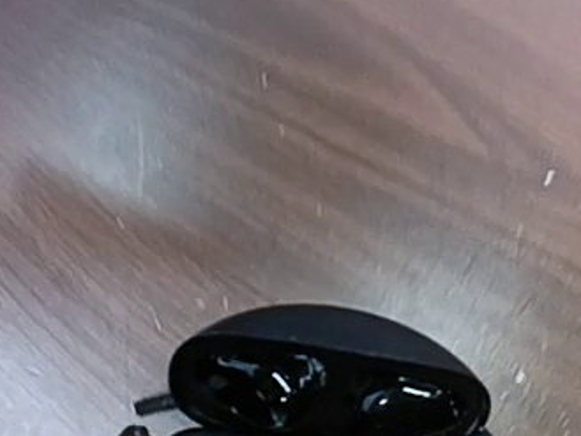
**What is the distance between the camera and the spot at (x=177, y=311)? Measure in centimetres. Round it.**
21

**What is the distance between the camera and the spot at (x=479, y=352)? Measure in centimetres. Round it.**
20

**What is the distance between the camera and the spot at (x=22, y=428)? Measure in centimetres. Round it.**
20

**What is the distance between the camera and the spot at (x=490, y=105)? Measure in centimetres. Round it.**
22

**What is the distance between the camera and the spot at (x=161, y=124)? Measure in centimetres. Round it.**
23

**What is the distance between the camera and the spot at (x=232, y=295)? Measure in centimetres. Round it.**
21

